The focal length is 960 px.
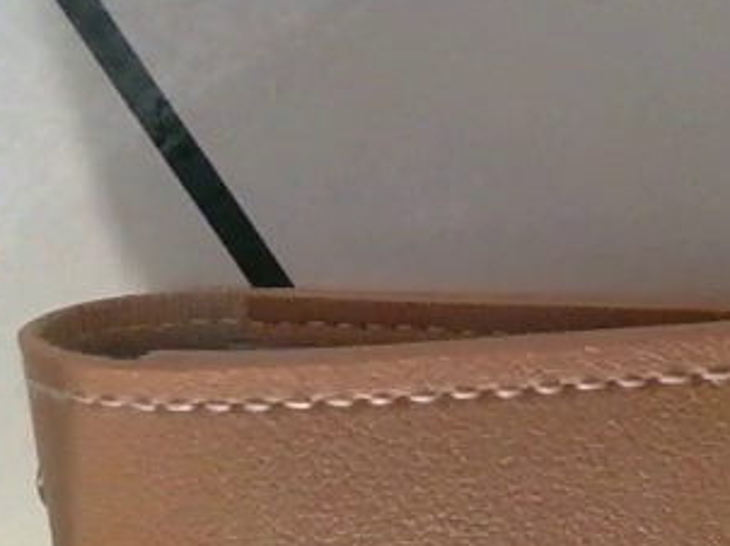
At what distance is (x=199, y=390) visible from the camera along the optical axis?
2.80 inches

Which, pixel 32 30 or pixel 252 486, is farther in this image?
pixel 32 30

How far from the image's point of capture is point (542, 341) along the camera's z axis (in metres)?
0.07

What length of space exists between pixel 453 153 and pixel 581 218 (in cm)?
1.3

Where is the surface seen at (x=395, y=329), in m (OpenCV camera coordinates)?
(0.003, 0.005, 0.089)

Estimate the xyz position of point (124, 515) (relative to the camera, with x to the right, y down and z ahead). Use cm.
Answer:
(-1.8, 1.8, 7.4)

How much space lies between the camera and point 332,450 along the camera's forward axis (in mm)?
70

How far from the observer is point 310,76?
90mm

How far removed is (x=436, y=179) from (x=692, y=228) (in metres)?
0.02

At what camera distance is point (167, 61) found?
94 millimetres

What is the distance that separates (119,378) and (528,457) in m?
0.03

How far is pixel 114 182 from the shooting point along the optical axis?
9.9cm

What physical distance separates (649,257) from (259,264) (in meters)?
0.04

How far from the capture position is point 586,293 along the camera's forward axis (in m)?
0.09

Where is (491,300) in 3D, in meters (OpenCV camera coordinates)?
(0.012, 0.003, 0.087)

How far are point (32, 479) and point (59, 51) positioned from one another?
0.05 meters

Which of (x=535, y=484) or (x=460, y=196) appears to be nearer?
(x=535, y=484)

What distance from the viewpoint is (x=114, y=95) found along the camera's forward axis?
0.316 ft

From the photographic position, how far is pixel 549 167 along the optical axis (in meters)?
0.09

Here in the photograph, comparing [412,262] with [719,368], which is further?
[412,262]
